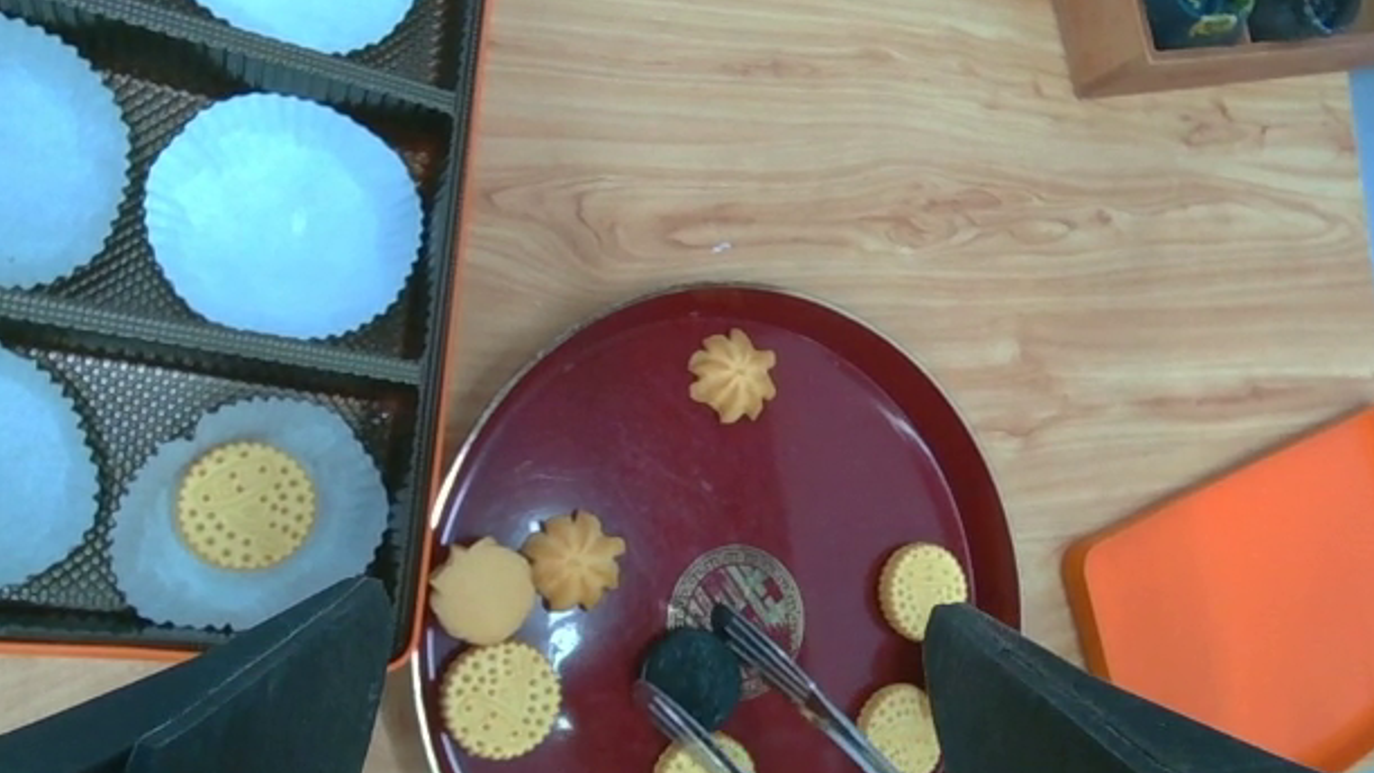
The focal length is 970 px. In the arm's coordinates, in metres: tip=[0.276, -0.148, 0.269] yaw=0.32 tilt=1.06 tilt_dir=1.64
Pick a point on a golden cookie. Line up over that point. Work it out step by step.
Golden cookie: pixel (243, 490)
Spot straight below the gripper: (391, 609)
Gap right in the image ≈ -0.057 m
Gap up in the image ≈ 0.041 m
Image right, in the arm's axes = (cos(yaw), sin(yaw)) = (cos(0.32), sin(0.32)) = (0.949, 0.315)
Image up, in the arm's axes = (-sin(yaw), cos(yaw)) = (-0.315, 0.949)
Move = gap right × image right + gap up × image up = -0.057 × (0.949, 0.315) + 0.041 × (-0.315, 0.949) = (-0.067, 0.021) m
Target = tip + move = (0.276, -0.148) + (-0.067, 0.021) = (0.209, -0.127) m
Distance to move = √((-0.067)² + 0.021²) = 0.070 m
Already lined up (within 0.02 m)? 0.070 ≥ 0.02, so no
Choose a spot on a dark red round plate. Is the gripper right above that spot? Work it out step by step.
Dark red round plate: pixel (761, 511)
Spot straight below the gripper: (391, 609)
Gap right in the image ≈ 0.166 m
Gap up in the image ≈ 0.048 m
Image right, in the arm's axes = (cos(yaw), sin(yaw)) = (cos(0.32), sin(0.32)) = (0.949, 0.315)
Image up, in the arm's axes = (-sin(yaw), cos(yaw)) = (-0.315, 0.949)
Move = gap right × image right + gap up × image up = 0.166 × (0.949, 0.315) + 0.048 × (-0.315, 0.949) = (0.142, 0.098) m
Target = tip + move = (0.276, -0.148) + (0.142, 0.098) = (0.418, -0.050) m
Distance to move = √(0.142² + 0.098²) = 0.173 m
Lined up (within 0.02 m)? 0.173 ≥ 0.02, so no
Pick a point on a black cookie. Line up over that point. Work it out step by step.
Black cookie: pixel (689, 668)
Spot straight below the gripper: (391, 609)
Gap right in the image ≈ 0.127 m
Gap up in the image ≈ -0.023 m
Image right, in the arm's axes = (cos(yaw), sin(yaw)) = (cos(0.32), sin(0.32)) = (0.949, 0.315)
Image up, in the arm's axes = (-sin(yaw), cos(yaw)) = (-0.315, 0.949)
Move = gap right × image right + gap up × image up = 0.127 × (0.949, 0.315) + (-0.023) × (-0.315, 0.949) = (0.128, 0.018) m
Target = tip + move = (0.276, -0.148) + (0.128, 0.018) = (0.404, -0.130) m
Distance to move = √(0.128² + 0.018²) = 0.129 m
Already lined up (within 0.02 m)? 0.129 ≥ 0.02, so no
